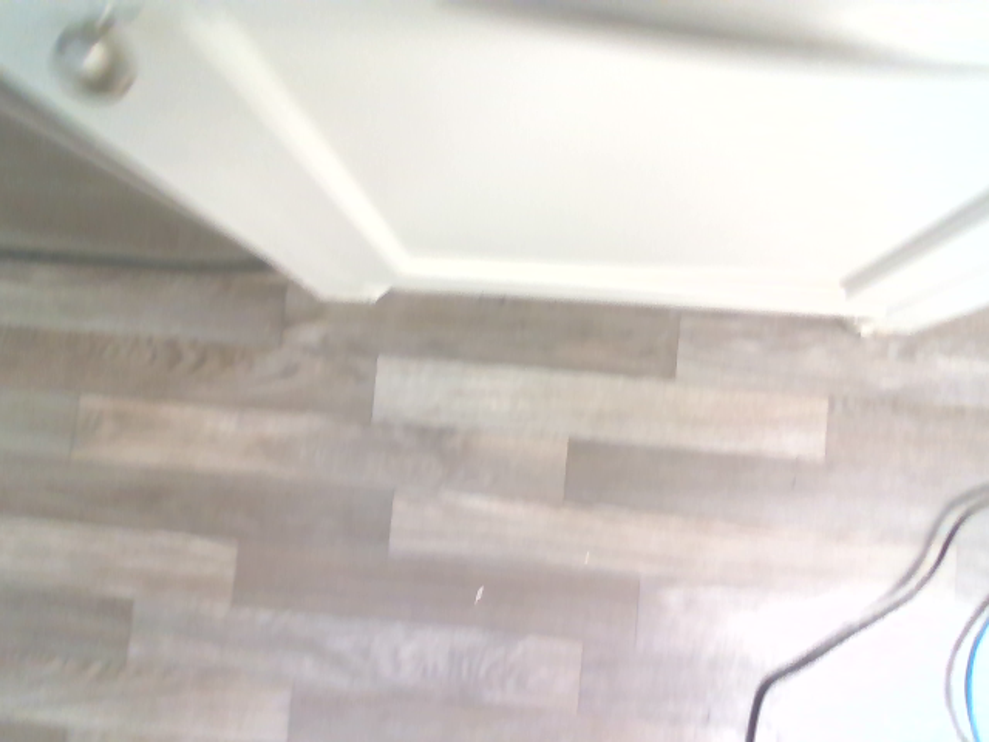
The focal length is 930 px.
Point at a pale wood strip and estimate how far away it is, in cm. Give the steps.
Location: (430, 393)
Edges: (375, 386), (826, 428)
Size in the image = √((826 − 375)² + (428 − 386)²) = 453 px
Physical size ≈ 44.4 cm
Distance from the camera = focal length × physical size / size in the image = 930 × 44.4 / 453 = 91.2 cm
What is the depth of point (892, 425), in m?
0.909
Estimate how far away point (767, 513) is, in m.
0.910
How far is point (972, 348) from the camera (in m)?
0.910
